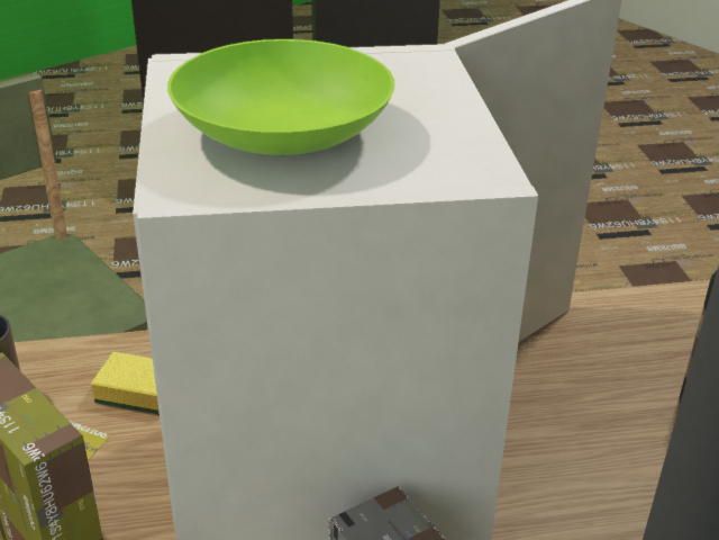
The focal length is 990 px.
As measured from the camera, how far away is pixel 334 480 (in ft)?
2.912

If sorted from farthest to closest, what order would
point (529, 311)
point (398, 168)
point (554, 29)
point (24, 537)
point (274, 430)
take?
point (529, 311) > point (554, 29) > point (24, 537) > point (274, 430) > point (398, 168)

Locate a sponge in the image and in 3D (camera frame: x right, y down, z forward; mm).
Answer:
(126, 384), at (-289, 142, 1223)

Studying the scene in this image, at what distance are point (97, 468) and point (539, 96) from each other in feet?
2.200

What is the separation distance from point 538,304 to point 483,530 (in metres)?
0.461

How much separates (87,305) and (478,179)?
4.759 feet

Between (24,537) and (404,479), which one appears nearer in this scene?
(404,479)

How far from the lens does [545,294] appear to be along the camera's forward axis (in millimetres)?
1349

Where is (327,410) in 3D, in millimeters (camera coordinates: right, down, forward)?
(-27, 119, 838)

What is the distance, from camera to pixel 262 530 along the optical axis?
2.989 feet

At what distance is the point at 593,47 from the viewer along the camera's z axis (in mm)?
1166

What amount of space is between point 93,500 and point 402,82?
493 millimetres

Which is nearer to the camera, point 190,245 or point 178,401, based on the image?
point 190,245

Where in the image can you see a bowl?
(281, 95)

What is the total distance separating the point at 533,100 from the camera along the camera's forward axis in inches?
44.36

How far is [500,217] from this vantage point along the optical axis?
2.467 ft

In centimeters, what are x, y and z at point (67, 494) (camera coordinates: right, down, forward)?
(-27.1, 20.9, 91.7)

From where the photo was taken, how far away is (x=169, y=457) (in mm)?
844

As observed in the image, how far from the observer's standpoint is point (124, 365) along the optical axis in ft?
4.112
